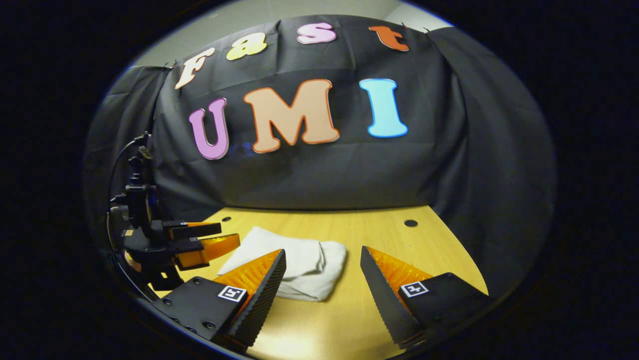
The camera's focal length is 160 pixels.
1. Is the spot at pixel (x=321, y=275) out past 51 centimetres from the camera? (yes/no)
No
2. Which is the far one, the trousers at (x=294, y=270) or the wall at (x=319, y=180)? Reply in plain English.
From the camera's viewpoint, the farther of the trousers at (x=294, y=270) and the wall at (x=319, y=180) is the wall.
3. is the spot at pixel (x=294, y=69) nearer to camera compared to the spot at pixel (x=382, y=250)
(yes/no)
No
